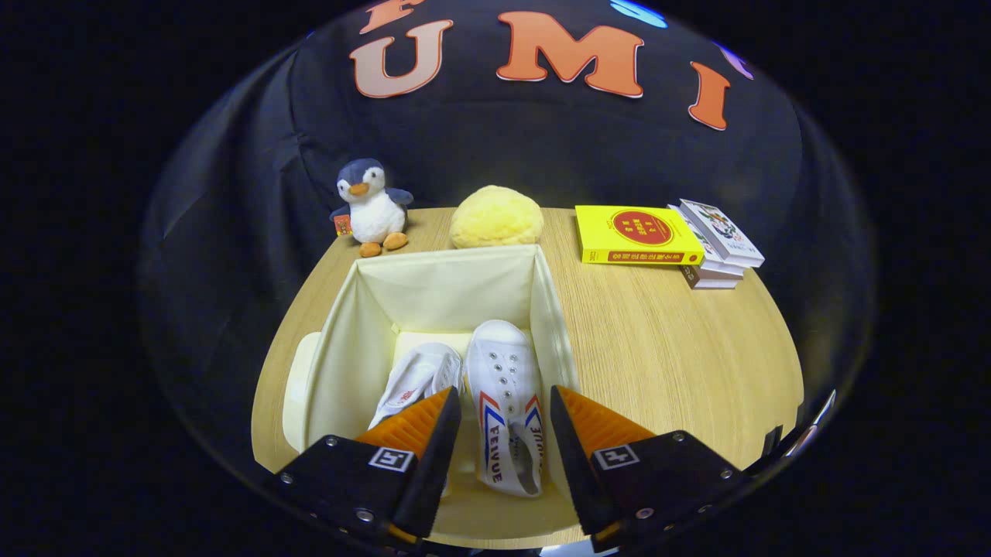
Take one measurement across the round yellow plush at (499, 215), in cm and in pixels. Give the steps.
Actual size ≈ 15.8 cm
Opposite edges: (450, 218), (542, 213)
Size in the image = √((542 − 450)² + (218 − 213)²) = 92 px
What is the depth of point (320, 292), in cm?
41.5
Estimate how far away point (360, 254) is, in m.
0.49
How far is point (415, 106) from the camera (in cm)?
45.9
